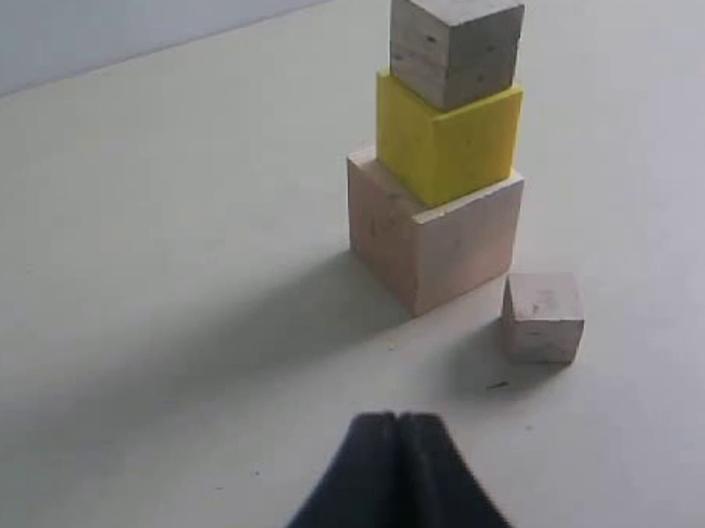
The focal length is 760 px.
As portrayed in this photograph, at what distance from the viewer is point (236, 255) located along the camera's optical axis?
534 mm

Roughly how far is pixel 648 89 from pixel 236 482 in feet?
1.650

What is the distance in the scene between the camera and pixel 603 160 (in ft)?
1.976

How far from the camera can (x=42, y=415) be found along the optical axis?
44.2 centimetres

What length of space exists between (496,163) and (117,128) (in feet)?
1.150

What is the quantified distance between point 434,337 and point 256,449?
0.128m

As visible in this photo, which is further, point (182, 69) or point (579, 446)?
point (182, 69)

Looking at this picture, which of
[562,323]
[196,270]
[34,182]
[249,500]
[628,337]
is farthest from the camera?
[34,182]

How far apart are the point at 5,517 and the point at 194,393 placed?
11.0cm

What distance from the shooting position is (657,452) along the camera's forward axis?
0.410 meters

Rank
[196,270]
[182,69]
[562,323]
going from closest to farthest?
[562,323], [196,270], [182,69]

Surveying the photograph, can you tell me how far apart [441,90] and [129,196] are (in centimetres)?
28.6

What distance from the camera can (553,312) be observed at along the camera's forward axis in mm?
435

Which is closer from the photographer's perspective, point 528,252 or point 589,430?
point 589,430

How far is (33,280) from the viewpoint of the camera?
521 millimetres

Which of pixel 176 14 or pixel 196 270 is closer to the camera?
pixel 196 270

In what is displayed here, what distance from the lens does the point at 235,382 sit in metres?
0.455

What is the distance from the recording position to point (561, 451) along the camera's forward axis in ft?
1.356

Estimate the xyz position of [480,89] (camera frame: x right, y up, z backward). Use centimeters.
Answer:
(6.9, 9.3, -40.6)

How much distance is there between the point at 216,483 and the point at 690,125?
48.3cm

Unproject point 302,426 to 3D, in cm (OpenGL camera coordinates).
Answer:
(-2.8, -9.1, -43.1)

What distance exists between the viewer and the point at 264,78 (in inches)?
27.70

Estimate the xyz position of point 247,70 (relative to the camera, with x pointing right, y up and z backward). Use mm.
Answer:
(-96, 178, -713)
